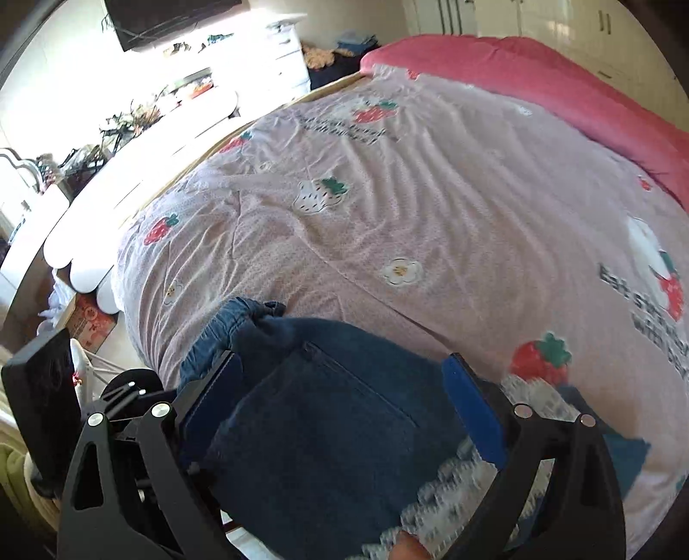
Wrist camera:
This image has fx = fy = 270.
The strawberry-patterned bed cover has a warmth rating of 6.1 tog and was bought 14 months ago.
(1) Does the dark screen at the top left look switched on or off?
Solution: The screen looks switched off.
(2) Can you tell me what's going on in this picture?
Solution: A gripper is holding a blue garment with white lace trim over a bed with a strawberry-patterned cover, in a bedroom with cluttered white furniture along one side.
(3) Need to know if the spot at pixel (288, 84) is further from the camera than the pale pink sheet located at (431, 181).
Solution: Yes
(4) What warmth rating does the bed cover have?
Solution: 6.1 tog
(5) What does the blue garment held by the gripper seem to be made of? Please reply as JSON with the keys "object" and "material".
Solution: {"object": "blue garment", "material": "denim"}
